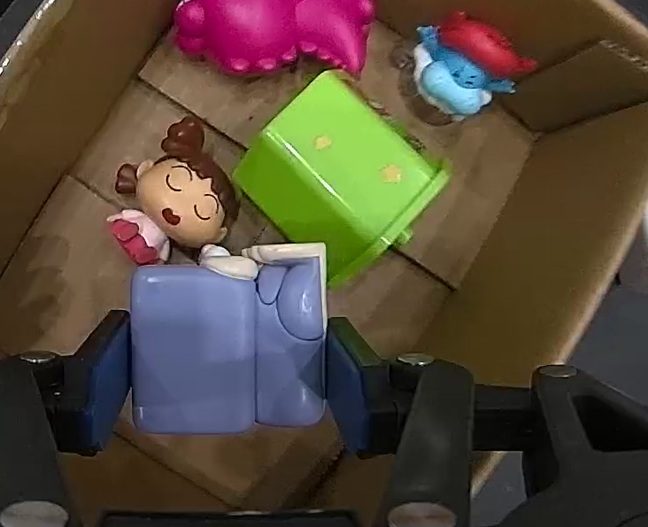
Of the surface at (397,144) and the surface at (223,114), the one with the larger depth is the surface at (223,114).
The distance from the camera to the surface at (134,150) comes out to 23.5cm.
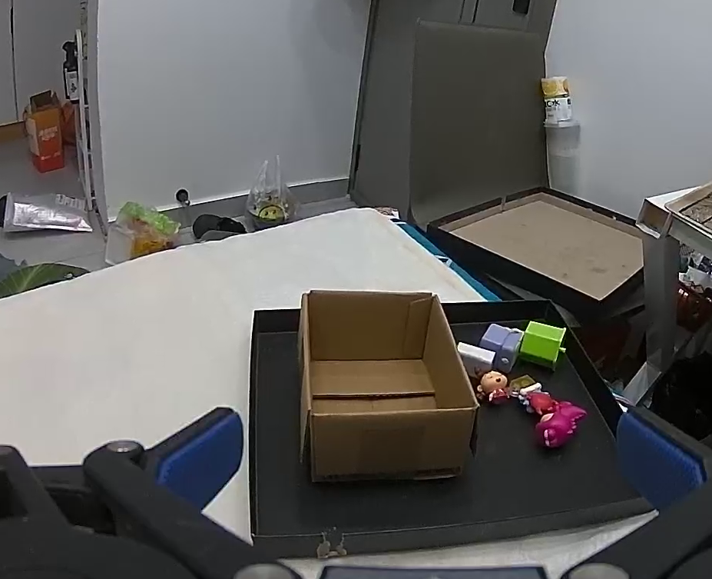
Of the surface at (23,454) and the surface at (553,207), the one with the larger depth is the surface at (553,207).
The distance from the camera to the surface at (39,51) comes out to 234.7cm.
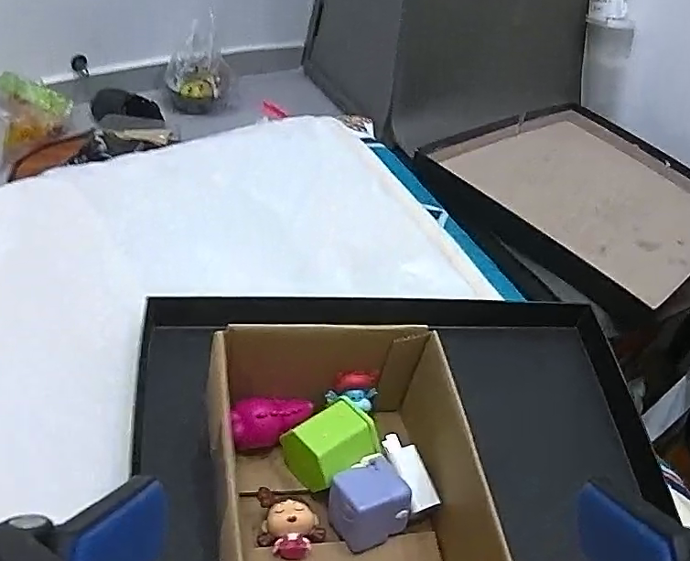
Of the surface at (609,25) and the surface at (371,378), the one with the larger depth is the surface at (609,25).
The distance from the camera to the surface at (588,291) comes out to 73.2cm.
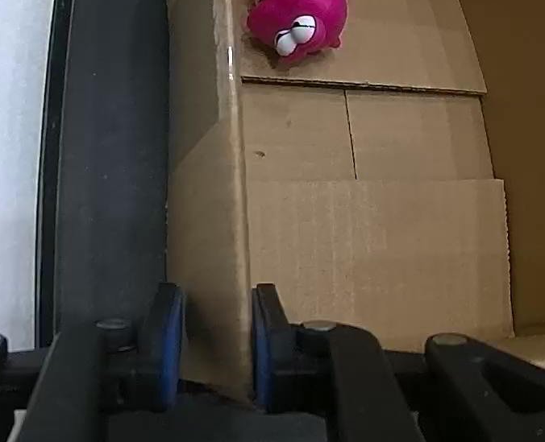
Of the surface at (92,184) and the surface at (433,113), the one with the larger depth is the surface at (433,113).
The distance from the camera to the surface at (285,368) comes out to 10.3cm.
